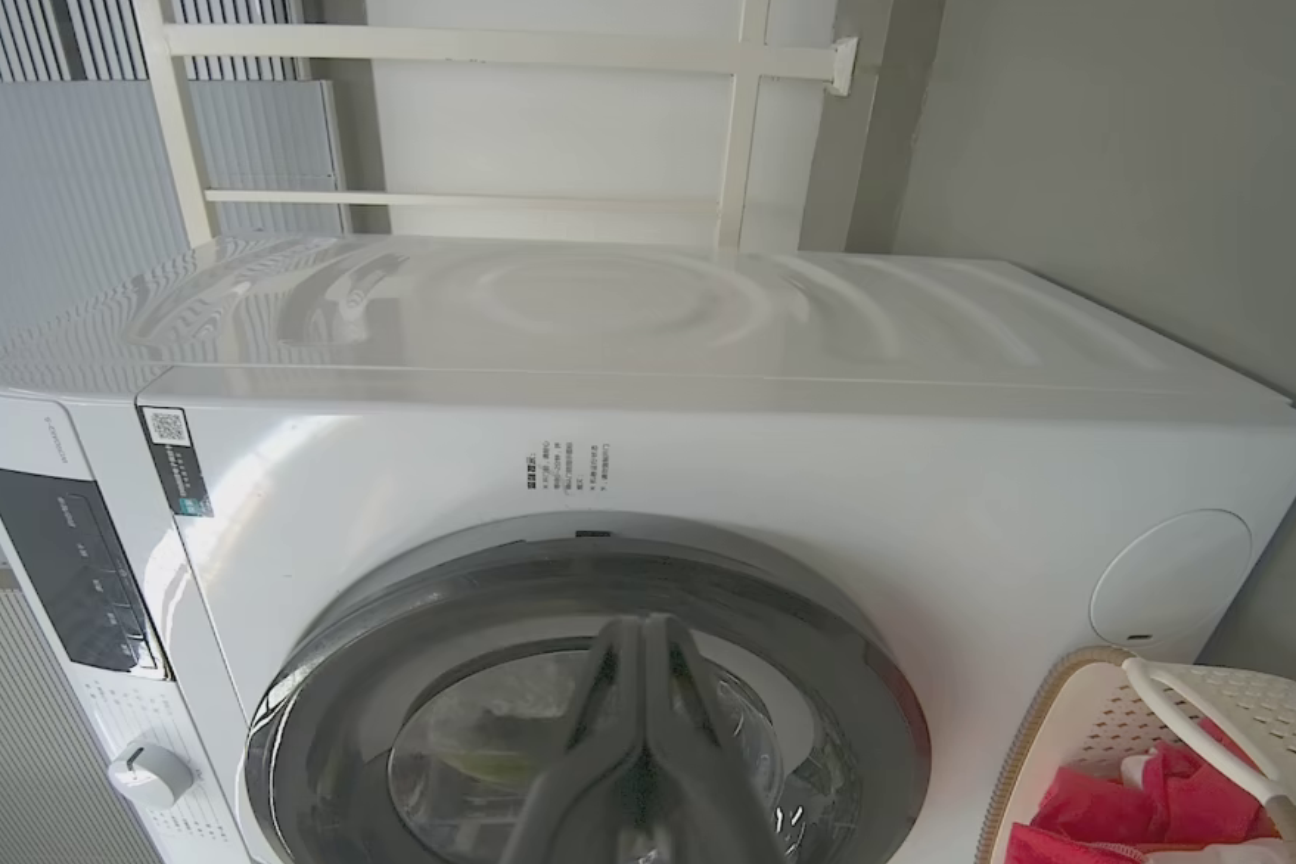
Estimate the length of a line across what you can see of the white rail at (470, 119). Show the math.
Physical size ≈ 74.5 cm
Endpoints: (159, 119), (754, 119)
Size in pixels = 754 − 159 = 595 px
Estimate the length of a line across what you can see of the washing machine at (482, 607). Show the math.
Physical size ≈ 75.0 cm
Endpoints: (28, 601), (1220, 617)
Size in pixels = √((1220 − 28)² + (617 − 601)²) = 1192 px
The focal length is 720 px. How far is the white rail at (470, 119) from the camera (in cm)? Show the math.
Distance from the camera = focal length × physical size ÷ size in pixels = 720 × 74.5 ÷ 595 = 90.2 cm
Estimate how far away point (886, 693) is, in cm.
40.9
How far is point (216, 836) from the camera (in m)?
0.549
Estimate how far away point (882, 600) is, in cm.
43.1
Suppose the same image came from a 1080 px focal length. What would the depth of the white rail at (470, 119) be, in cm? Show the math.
Distance from the camera = focal length × physical size ÷ size in pixels = 1080 × 74.5 ÷ 595 = 135.2 cm
